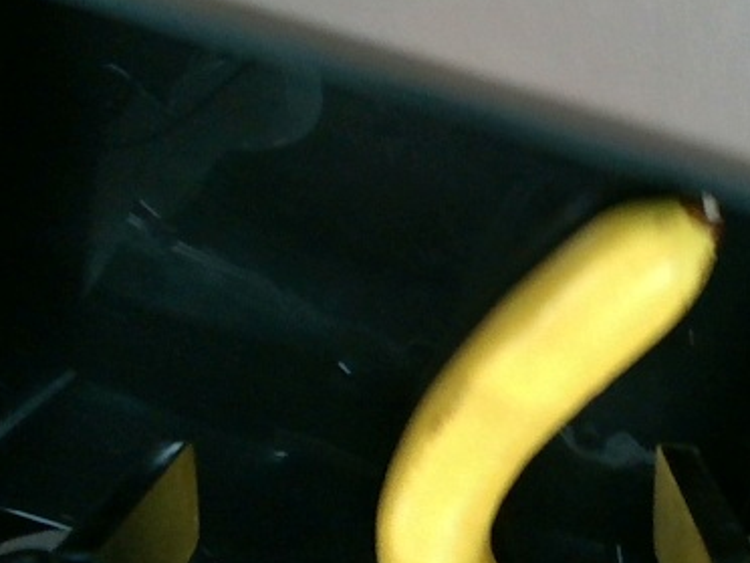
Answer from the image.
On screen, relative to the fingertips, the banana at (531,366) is higher.
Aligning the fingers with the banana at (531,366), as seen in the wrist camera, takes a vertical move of 0.6 centimetres up.
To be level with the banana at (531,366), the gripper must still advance 6.5 centimetres.
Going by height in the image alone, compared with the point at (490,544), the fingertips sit higher.
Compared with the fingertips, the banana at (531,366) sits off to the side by 2.7 centimetres to the right.
